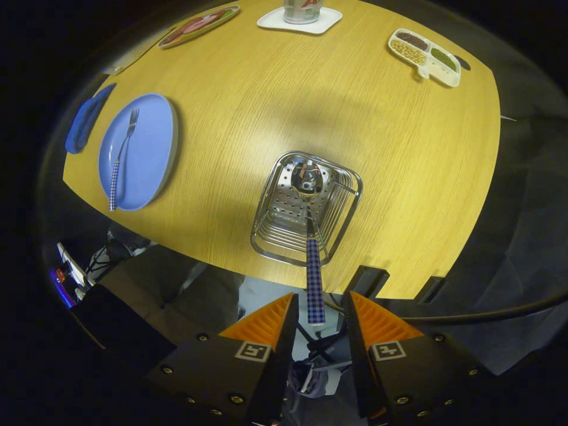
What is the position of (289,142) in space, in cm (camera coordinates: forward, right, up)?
(23.4, 0.3, 10.3)

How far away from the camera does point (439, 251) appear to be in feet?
0.855

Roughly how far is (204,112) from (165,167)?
0.103m

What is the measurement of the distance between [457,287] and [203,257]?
61.9 centimetres

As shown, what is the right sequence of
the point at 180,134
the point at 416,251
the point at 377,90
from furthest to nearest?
1. the point at 416,251
2. the point at 180,134
3. the point at 377,90

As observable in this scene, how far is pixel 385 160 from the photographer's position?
0.742 ft

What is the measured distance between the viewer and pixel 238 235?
0.284m

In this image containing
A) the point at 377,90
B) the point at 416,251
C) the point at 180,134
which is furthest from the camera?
the point at 416,251

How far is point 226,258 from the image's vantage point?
0.298 meters

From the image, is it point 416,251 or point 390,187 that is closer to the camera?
point 390,187

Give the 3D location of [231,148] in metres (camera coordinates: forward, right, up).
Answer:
(0.243, -0.075, 0.098)

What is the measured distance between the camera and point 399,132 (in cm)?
21.0

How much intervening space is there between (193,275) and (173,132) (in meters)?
0.450

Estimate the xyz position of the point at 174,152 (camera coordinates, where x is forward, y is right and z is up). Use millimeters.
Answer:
(227, -157, 95)

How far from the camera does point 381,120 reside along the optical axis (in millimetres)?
209

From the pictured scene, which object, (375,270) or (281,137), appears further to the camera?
(375,270)

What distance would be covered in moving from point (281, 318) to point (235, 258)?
0.690 feet

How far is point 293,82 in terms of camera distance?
0.205 metres

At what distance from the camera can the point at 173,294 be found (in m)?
0.379

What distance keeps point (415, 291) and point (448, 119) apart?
0.378 meters

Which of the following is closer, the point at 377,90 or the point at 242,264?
the point at 377,90

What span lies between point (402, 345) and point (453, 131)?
334mm

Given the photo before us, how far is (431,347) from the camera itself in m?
0.046
